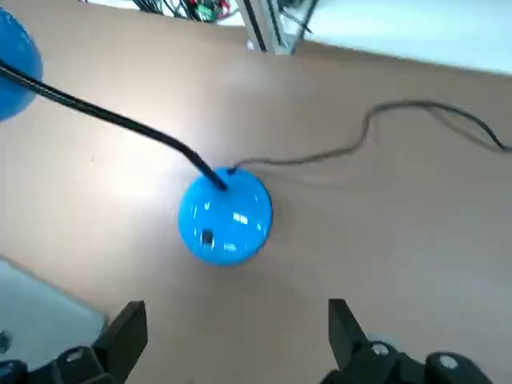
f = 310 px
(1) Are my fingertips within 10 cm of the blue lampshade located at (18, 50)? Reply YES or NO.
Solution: NO
